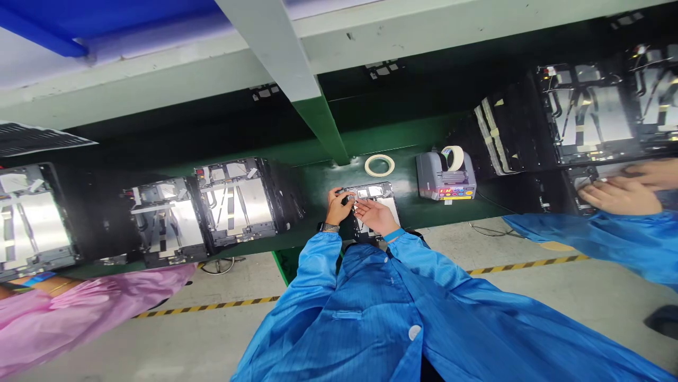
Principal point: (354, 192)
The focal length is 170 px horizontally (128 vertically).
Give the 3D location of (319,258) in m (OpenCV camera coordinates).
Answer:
(-0.087, 0.219, 0.413)

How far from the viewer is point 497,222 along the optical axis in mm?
1288

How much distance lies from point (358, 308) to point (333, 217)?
0.906 feet

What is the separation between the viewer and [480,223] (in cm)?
129.2

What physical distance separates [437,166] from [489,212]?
1.055ft

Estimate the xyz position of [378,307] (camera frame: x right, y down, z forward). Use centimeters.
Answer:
(3.6, 22.8, 24.7)

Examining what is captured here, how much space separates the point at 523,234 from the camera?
2.861ft

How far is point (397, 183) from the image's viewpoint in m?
0.59

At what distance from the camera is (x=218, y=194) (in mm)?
382

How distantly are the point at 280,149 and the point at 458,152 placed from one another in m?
0.64

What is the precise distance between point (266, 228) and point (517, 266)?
6.412 feet

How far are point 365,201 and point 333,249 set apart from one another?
0.681ft

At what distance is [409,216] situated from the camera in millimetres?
581

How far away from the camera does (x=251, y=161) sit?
0.38 m

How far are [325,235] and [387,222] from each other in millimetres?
173

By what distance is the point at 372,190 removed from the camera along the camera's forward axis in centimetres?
54.2

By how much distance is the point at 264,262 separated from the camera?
141.6 cm

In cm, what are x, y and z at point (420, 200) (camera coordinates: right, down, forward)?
(23.4, 3.8, 58.3)
